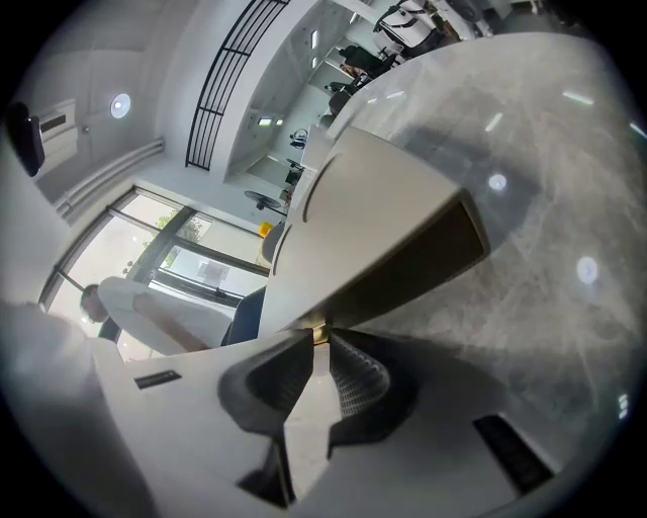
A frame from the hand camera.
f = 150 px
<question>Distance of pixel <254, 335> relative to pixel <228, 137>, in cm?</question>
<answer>436.6 centimeters or so.</answer>
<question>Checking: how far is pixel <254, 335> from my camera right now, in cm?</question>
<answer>Looks like 38.0 centimeters.</answer>
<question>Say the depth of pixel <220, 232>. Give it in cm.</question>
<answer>296.7 centimeters.</answer>
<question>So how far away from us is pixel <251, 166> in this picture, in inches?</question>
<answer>Somewhere near 192.3 inches.</answer>
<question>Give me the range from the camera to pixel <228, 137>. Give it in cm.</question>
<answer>272.4 centimeters, roughly.</answer>
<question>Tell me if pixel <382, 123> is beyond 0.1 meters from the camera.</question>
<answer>Yes</answer>
